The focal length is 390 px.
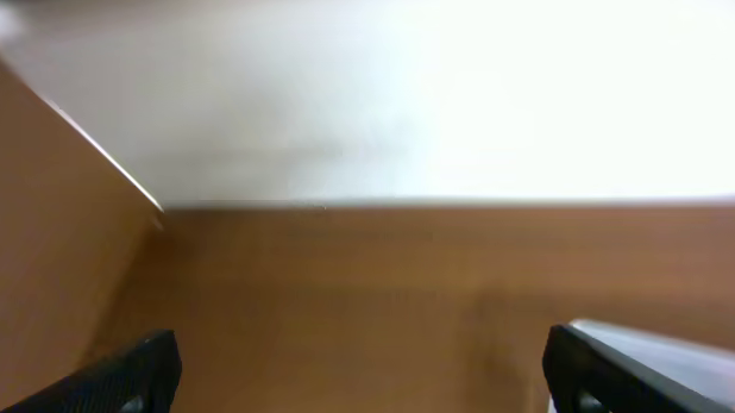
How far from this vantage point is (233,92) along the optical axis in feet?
1.64

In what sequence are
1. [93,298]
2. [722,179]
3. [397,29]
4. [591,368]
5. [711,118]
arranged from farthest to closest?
[93,298]
[722,179]
[711,118]
[397,29]
[591,368]

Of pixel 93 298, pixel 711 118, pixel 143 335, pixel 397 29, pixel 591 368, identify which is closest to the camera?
pixel 591 368

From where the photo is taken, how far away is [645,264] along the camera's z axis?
1.589 ft

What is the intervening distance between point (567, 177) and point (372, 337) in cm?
35.4

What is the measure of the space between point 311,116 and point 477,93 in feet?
0.70

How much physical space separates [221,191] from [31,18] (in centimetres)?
34.5

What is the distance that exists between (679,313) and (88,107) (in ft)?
2.70

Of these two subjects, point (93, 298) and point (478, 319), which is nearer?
point (478, 319)

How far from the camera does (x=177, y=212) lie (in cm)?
73.0

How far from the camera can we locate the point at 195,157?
0.63 metres

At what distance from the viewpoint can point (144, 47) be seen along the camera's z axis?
0.46 m

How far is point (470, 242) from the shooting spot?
1.825 feet

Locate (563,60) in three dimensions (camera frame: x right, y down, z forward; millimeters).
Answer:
(201, -151, 397)

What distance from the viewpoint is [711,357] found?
34.4 cm

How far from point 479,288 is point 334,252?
22.1cm

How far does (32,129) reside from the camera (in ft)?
1.75

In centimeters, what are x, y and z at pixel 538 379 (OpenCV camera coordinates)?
(19.6, 19.8, 44.0)

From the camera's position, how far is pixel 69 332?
594mm

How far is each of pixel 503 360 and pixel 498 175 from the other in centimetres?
25.5

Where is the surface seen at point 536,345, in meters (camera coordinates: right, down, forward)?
(0.204, 0.167, 0.460)

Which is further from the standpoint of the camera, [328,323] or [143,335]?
[143,335]
